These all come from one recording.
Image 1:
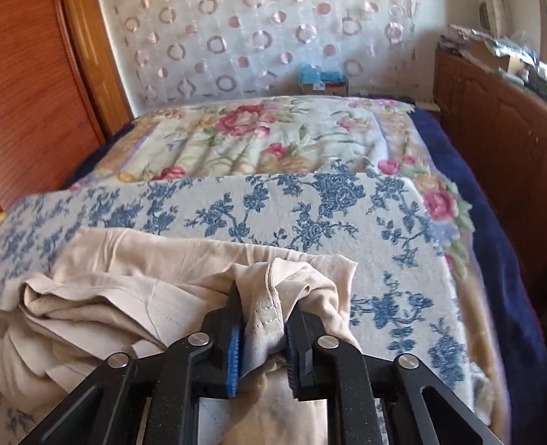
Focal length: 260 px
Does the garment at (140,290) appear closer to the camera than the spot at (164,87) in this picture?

Yes

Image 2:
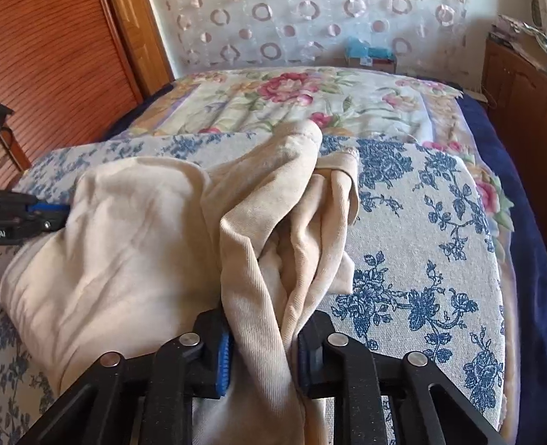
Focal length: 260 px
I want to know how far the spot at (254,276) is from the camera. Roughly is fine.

Approx. 0.09m

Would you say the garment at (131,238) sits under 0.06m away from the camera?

No

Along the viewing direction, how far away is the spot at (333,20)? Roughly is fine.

Approx. 1.36m

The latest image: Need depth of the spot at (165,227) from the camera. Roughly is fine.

Approx. 0.15m

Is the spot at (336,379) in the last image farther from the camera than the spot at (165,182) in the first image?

No

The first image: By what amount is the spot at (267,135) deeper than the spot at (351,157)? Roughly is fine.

Approx. 0.14m

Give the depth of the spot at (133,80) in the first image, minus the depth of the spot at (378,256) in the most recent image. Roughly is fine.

1.62m

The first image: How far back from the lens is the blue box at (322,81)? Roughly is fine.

Approx. 1.54m

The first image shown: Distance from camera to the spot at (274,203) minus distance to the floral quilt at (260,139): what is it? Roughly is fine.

Approx. -0.66m

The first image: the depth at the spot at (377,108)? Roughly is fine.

Approx. 1.05m

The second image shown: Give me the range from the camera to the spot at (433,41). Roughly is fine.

Approx. 1.20m

